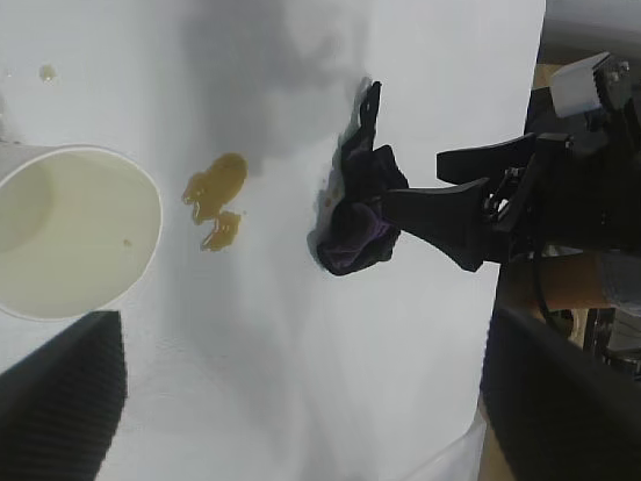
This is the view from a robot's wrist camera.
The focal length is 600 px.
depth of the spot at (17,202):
10.7 in.
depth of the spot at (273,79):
15.1 in.
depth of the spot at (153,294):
13.8 in.
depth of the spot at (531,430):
4.2 in.
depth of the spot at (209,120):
13.8 in.
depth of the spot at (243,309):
16.3 in.
